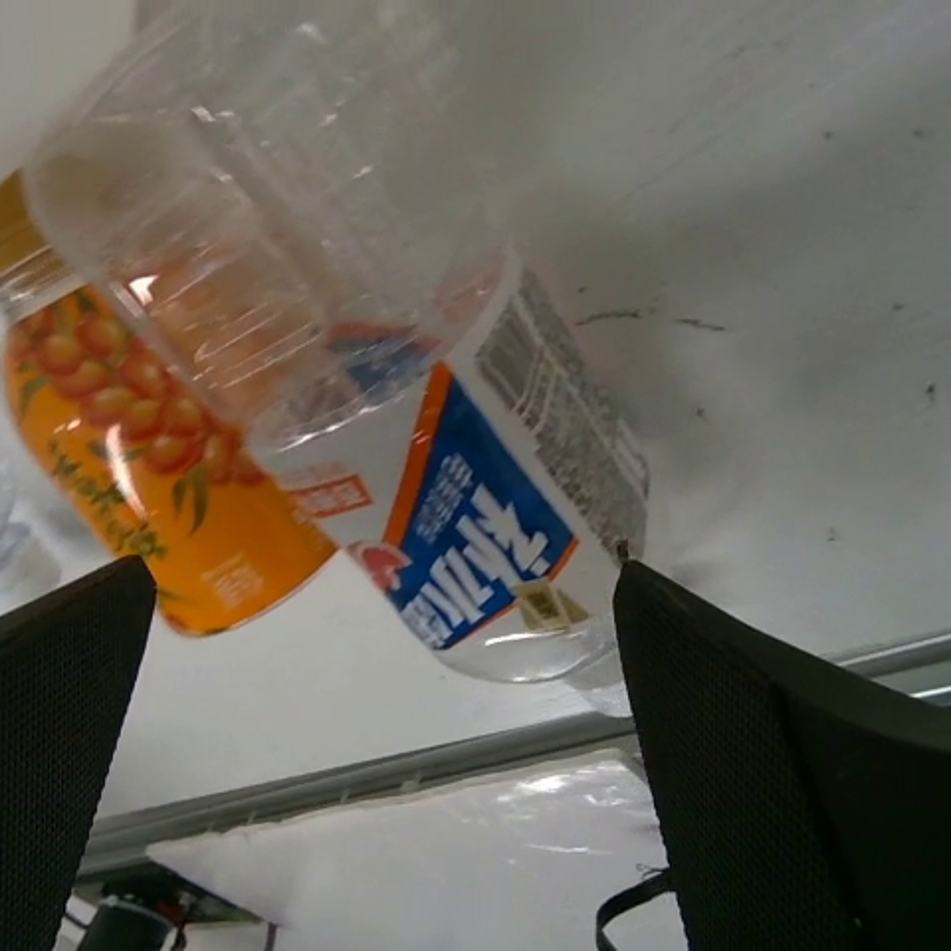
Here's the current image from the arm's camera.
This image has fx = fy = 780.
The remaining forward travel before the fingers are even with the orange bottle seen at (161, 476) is 3 centimeters.
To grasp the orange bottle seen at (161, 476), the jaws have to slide left.
